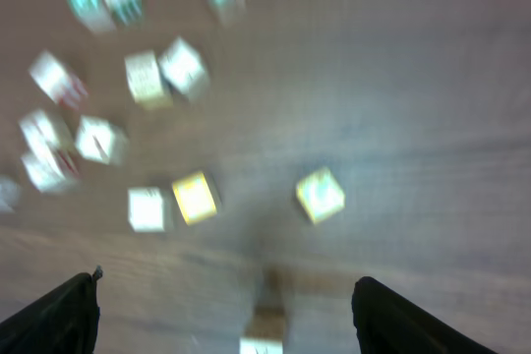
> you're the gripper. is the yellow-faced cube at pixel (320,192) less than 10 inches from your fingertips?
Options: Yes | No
Yes
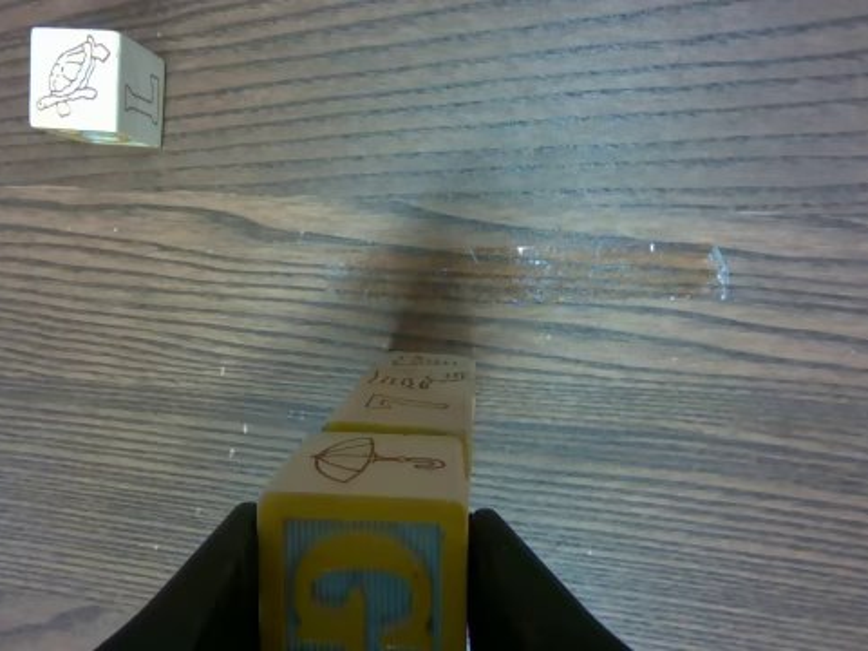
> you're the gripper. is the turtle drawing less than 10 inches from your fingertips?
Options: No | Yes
Yes
